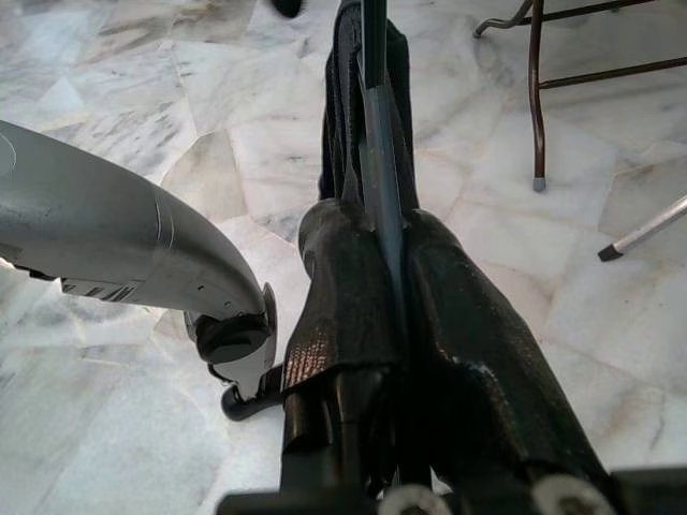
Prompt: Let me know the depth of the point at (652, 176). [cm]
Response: 87.4 centimeters.

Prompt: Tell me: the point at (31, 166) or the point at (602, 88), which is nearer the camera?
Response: The point at (31, 166).

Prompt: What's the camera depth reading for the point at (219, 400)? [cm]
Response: 79.4 centimeters.

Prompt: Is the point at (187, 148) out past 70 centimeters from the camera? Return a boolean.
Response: True

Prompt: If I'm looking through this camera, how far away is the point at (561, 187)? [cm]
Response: 88.6 centimeters.

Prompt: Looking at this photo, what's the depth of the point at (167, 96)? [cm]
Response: 121.3 centimeters.

